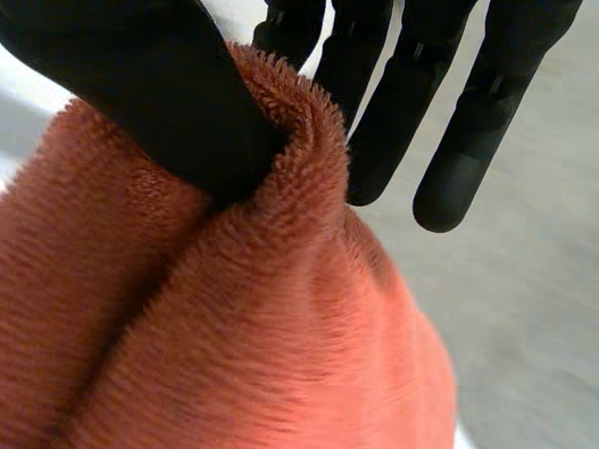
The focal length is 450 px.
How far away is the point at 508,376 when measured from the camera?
57.1 cm

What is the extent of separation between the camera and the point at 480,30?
0.725 meters

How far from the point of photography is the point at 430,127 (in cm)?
73.3

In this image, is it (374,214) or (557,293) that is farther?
(374,214)

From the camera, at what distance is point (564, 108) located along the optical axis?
2.033 ft

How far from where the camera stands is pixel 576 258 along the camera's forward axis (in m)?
0.562

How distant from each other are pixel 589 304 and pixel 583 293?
1.4 cm

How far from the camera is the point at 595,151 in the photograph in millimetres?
582

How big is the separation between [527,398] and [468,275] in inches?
6.72

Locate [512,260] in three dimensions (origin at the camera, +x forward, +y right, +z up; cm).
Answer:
(60.6, 28.9, -5.0)

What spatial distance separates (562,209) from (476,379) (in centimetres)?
25.2

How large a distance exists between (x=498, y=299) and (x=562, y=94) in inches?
12.00

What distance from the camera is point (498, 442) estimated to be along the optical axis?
0.558m

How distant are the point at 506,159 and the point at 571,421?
1.146ft

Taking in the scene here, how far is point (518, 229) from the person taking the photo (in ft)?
2.007

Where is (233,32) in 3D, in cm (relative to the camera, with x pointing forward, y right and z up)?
(72.4, -10.7, 31.3)

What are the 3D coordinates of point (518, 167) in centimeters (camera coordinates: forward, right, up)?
(63.4, 31.4, 8.1)

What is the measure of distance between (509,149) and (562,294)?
0.717 feet

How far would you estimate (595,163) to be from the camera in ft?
1.899
